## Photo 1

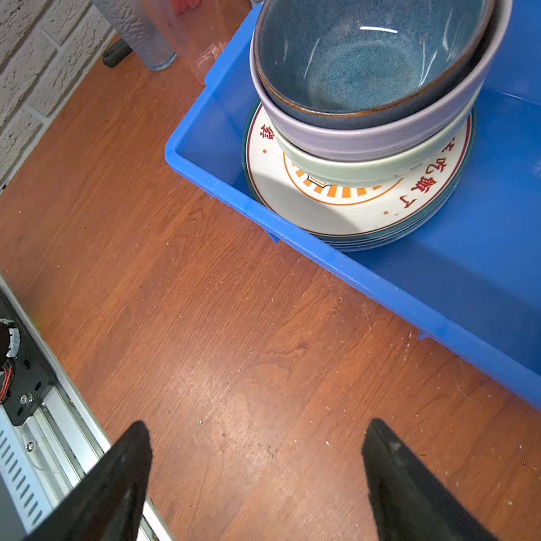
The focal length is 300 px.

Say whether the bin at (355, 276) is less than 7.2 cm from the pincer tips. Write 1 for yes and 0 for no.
0
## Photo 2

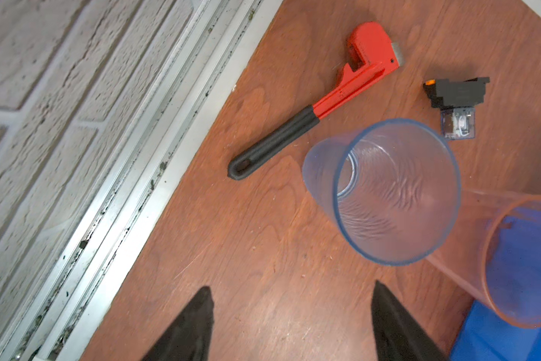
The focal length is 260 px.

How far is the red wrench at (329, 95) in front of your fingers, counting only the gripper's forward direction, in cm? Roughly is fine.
21
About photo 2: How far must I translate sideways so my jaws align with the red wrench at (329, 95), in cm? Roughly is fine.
4 to the right
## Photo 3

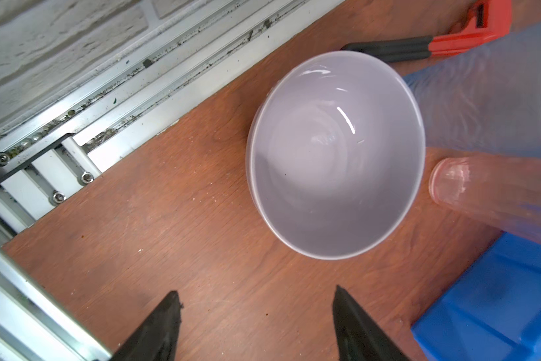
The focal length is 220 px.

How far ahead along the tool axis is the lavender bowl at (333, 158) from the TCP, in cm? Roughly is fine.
17
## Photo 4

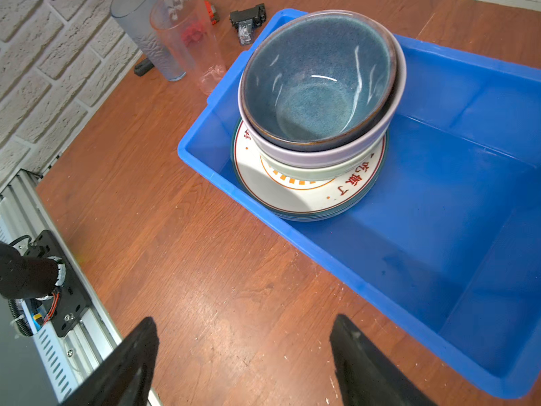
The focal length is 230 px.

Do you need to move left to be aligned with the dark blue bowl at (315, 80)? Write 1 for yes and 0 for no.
0
